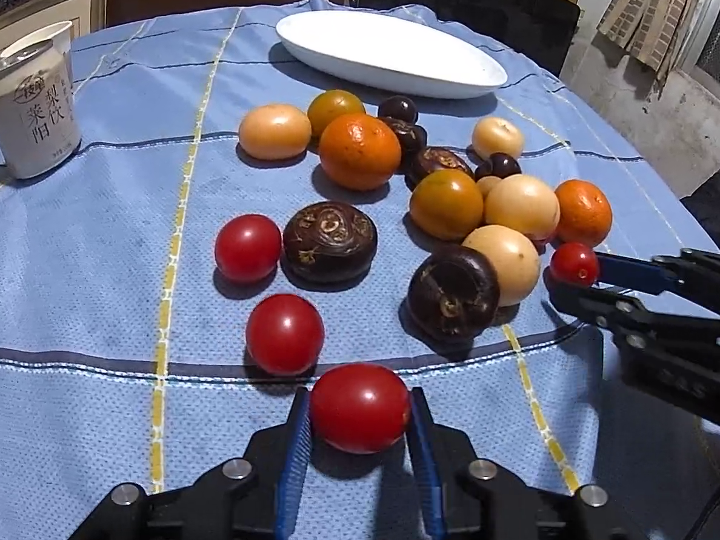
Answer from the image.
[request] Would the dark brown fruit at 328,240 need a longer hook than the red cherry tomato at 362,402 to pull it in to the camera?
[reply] Yes.
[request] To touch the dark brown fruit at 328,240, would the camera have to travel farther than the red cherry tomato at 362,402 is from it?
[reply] Yes.
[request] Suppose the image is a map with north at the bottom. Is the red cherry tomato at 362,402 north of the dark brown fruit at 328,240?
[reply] Yes.
